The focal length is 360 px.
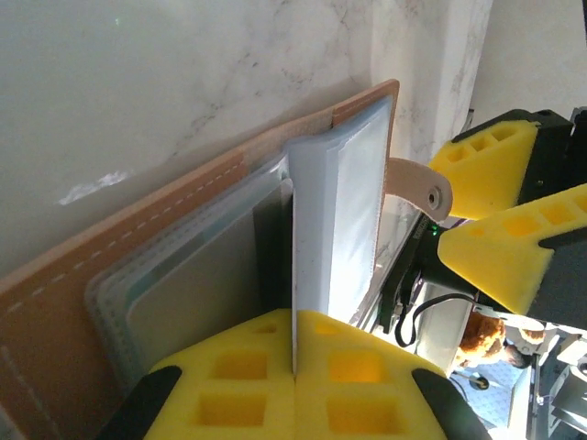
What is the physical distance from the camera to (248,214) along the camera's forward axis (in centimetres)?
8.1

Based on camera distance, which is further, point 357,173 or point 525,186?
point 525,186

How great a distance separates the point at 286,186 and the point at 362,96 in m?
0.060

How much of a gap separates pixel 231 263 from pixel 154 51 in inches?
1.74

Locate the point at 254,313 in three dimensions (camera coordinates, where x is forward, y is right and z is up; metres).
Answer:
(0.096, -0.010, -0.025)

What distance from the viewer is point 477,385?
98.60 inches

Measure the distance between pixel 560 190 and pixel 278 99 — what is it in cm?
16.9

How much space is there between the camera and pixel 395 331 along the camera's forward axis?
351 mm

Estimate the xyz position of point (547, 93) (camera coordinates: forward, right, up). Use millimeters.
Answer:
(514, 369, 180)

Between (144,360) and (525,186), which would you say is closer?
(144,360)

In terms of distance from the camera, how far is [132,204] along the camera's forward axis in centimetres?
6.3

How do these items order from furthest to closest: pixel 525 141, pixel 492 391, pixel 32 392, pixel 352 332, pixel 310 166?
1. pixel 492 391
2. pixel 525 141
3. pixel 310 166
4. pixel 352 332
5. pixel 32 392

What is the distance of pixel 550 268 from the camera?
123 mm

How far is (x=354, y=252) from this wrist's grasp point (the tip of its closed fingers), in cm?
5.7

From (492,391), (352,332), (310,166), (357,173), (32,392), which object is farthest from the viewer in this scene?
(492,391)

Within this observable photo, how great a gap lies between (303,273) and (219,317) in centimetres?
4.2

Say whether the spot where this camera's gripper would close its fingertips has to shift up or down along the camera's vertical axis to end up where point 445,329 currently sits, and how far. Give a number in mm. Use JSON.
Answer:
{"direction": "down", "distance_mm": 192}

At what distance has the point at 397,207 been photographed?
10.38 inches

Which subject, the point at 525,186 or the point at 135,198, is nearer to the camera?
the point at 135,198

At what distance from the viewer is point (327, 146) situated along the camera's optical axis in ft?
0.323

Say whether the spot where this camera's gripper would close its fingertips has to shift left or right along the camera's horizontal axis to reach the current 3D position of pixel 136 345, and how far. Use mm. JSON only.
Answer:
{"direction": "left", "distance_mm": 27}

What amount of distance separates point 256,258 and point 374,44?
0.105 meters

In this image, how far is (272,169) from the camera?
89mm

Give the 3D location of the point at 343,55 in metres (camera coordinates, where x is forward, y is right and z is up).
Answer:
(0.122, 0.018, 0.056)

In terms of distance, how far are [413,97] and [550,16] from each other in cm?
40.4

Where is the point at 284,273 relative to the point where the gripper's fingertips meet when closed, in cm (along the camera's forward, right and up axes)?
(1.0, -0.3, 1.4)

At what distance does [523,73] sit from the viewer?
1.684ft
